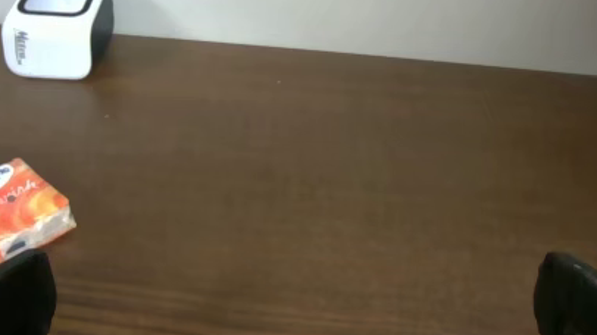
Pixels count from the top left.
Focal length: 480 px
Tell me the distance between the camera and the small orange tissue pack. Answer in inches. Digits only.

11.7

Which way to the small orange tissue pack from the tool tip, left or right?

left

